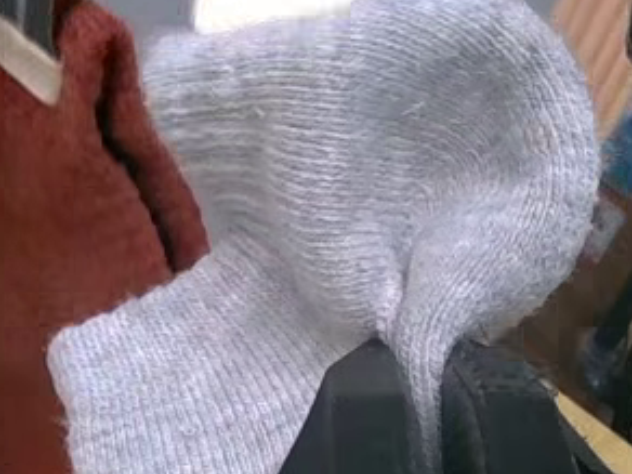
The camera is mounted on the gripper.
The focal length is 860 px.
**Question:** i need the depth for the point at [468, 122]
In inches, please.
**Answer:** Roughly 3.7 in

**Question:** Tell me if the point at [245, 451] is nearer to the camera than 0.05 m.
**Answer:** Nope

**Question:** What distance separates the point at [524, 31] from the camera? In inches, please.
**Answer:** Roughly 3.6 in

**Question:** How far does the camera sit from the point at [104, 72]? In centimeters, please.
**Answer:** Roughly 11.8 cm

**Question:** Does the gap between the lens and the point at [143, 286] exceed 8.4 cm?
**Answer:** Yep

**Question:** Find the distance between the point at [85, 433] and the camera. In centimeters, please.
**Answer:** Roughly 11.0 cm

